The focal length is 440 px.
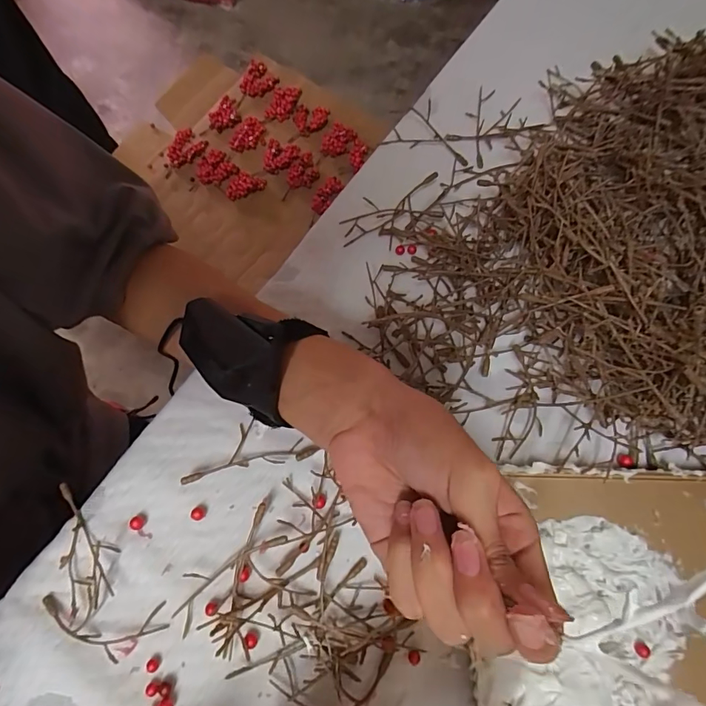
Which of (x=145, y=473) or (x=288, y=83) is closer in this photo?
(x=145, y=473)

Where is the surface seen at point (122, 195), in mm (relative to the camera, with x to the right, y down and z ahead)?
(-156, -107, 298)

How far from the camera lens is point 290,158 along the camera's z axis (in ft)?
2.362

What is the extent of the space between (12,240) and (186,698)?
27.4 cm

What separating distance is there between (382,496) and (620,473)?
18.2 cm

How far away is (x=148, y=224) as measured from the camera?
0.975 ft

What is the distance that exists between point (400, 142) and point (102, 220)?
25.1cm

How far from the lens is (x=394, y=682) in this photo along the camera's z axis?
0.254m

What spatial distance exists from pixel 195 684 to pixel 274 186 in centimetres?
65.6

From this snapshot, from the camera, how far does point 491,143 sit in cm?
38.6

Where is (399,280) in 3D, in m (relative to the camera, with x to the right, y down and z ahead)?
(0.037, -0.056, 0.343)

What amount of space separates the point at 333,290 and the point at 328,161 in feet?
1.558

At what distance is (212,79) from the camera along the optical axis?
78.5 cm

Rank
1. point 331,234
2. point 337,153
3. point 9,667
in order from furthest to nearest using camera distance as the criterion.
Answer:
point 337,153
point 331,234
point 9,667

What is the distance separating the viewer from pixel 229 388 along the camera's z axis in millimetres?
210

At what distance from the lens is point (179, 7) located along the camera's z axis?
1.700m

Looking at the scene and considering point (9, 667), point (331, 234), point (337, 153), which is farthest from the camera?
point (337, 153)

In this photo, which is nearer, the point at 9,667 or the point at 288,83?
the point at 9,667

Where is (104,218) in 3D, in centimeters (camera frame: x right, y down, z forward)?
(-16.1, -8.7, 28.5)

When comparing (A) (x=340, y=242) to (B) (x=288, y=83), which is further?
(B) (x=288, y=83)

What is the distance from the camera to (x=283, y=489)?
291 millimetres

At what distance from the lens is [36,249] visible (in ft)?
0.837

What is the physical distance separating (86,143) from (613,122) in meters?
0.411
